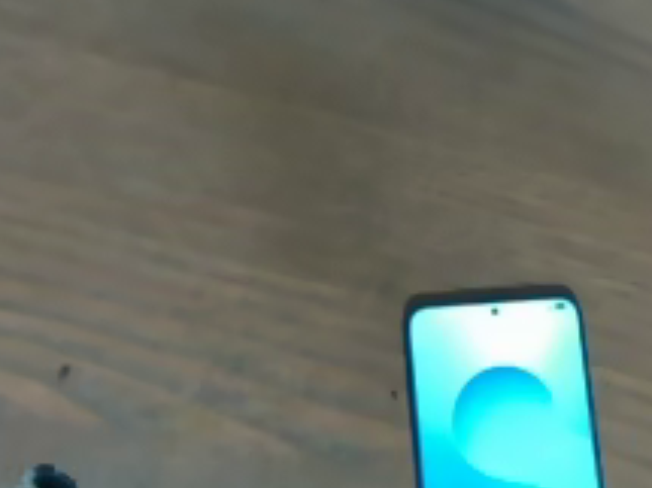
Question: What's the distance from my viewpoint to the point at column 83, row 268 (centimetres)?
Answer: It's about 40.3 cm away.

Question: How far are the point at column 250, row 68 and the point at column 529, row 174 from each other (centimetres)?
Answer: About 12.7 cm.

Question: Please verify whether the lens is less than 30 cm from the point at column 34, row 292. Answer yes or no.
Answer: no

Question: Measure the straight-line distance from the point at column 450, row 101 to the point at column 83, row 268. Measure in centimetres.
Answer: It comes to 16.4 cm.

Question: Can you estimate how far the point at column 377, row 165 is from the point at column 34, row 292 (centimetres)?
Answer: Around 14.0 cm, point to point.

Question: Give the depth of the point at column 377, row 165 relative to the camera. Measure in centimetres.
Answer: 42.3 cm, roughly.

